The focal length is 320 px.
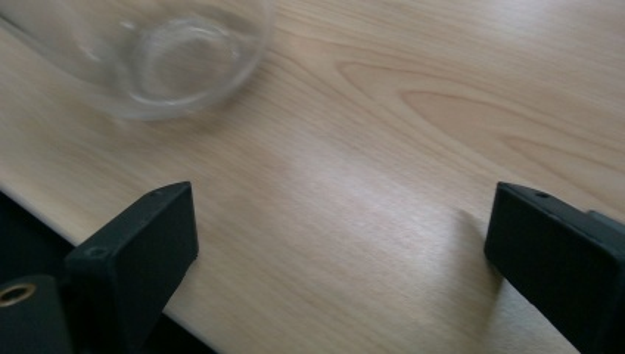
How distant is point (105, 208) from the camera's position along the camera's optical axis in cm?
11.0

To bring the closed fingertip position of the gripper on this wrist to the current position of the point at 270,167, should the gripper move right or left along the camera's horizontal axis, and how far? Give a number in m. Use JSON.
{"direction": "left", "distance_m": 0.024}

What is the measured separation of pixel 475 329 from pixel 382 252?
3.3 cm

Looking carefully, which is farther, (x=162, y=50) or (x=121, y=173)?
(x=162, y=50)

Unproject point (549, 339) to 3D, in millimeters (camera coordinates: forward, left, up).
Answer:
(86, -64, -44)

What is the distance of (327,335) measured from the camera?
0.303ft

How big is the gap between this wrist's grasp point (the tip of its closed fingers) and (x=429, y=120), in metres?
0.046

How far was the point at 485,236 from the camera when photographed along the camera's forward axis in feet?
0.337

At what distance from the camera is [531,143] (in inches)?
4.52

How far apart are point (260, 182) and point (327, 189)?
0.078ft

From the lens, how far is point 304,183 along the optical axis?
0.366ft

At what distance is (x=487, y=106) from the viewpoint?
4.79 inches

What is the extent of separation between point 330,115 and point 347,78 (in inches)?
0.75

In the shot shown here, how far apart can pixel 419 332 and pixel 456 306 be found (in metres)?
0.014

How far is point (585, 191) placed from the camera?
10.7 centimetres

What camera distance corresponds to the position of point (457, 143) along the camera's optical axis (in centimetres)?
11.6

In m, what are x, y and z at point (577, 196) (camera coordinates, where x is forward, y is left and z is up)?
(0.107, -0.089, -0.007)

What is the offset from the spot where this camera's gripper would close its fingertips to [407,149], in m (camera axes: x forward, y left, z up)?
(0.003, -0.026, 0.016)

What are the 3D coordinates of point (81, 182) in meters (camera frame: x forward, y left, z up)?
(0.115, 0.083, -0.002)

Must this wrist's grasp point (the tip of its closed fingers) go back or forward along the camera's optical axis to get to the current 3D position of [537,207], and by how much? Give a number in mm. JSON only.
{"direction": "back", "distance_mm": 42}

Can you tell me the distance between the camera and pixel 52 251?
0.106m

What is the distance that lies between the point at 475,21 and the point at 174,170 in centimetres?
14.0

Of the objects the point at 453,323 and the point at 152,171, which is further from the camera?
the point at 152,171

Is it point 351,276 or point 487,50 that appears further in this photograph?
point 487,50

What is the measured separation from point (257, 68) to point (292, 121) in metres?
0.031

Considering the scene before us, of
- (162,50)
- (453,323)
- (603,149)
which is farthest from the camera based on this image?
(162,50)

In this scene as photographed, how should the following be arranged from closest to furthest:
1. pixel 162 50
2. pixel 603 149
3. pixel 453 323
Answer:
pixel 453 323
pixel 603 149
pixel 162 50
